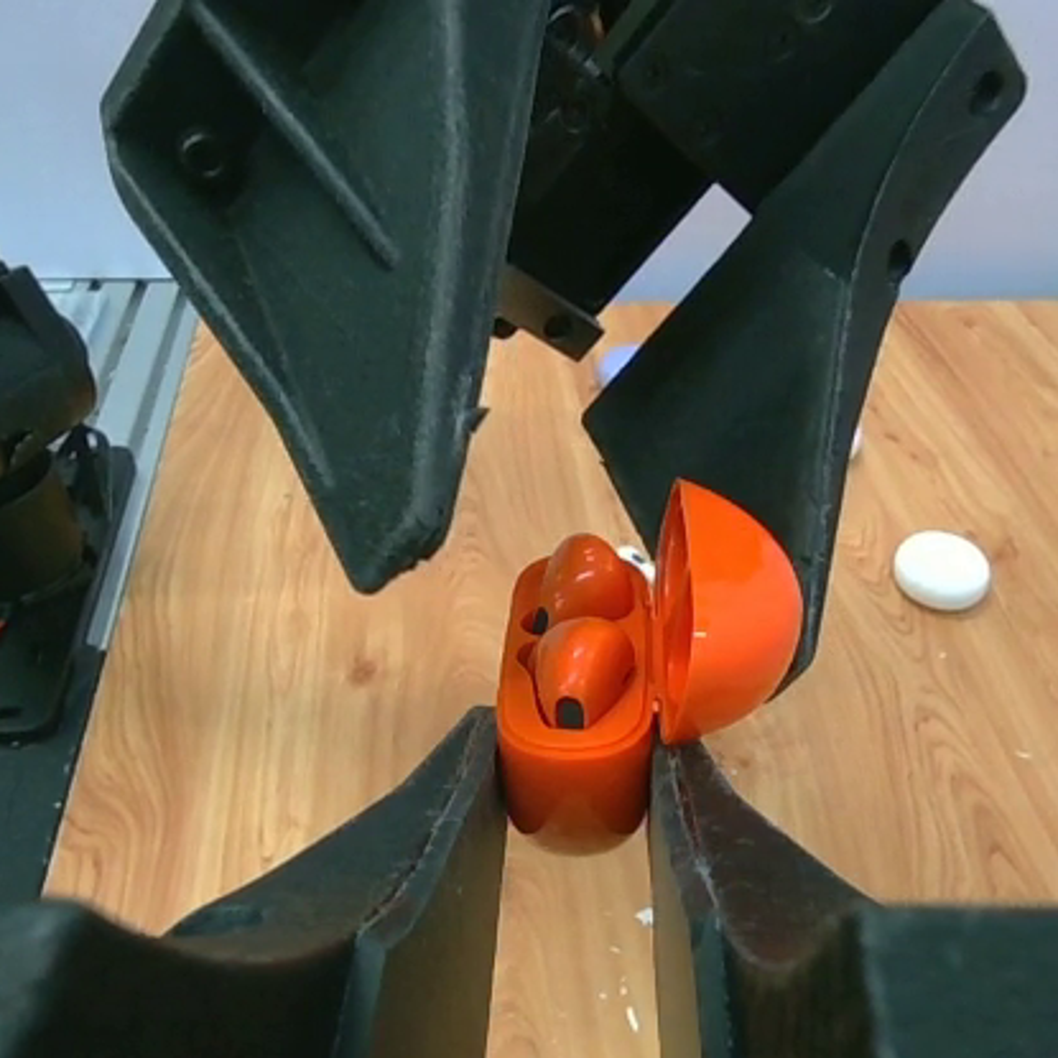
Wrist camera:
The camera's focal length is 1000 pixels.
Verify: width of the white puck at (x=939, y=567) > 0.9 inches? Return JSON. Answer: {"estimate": true}
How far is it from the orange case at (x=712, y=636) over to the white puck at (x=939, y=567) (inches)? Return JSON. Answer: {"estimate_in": 16.6}
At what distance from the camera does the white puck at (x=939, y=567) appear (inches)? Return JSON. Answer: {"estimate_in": 20.1}
